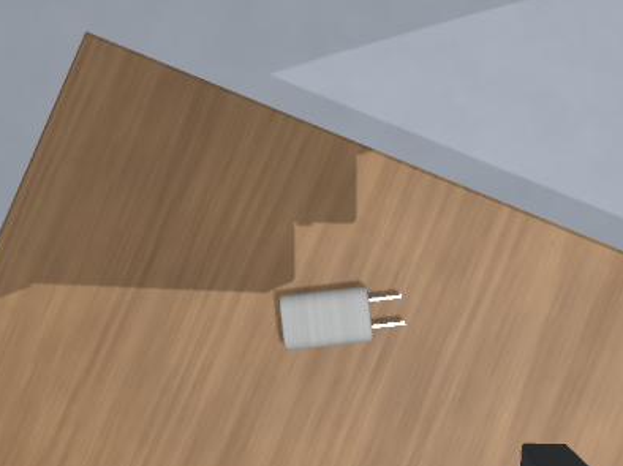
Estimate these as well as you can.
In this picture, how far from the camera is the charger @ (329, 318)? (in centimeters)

Estimated at 44 centimeters.

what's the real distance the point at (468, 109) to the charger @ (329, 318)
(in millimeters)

Just about 726 millimeters.

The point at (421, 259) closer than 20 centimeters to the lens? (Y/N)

N

